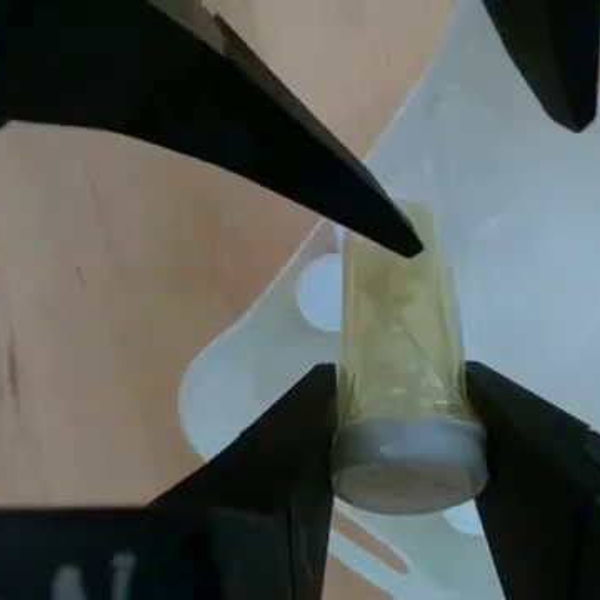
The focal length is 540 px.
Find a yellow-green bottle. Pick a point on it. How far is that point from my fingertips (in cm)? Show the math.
Where the fingertips would meet: at (405, 393), depth ≈ 10.9 cm
Yellow-green bottle: at (394, 334), depth ≈ 10.3 cm
Ahead = object depth − fingertip depth = 10.3 − 10.9 = -0.6 cm
Right of the fingertips ≈ -0.3 cm
Down from the fingertips ≈ -1.2 cm
Total distance = √(ahead² + right² + down²) = √((-0.6)² + (-0.3)² + (-1.2)²) = 1.4 cm
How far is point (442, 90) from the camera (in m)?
0.26
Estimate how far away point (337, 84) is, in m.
0.26
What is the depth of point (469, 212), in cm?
25.4
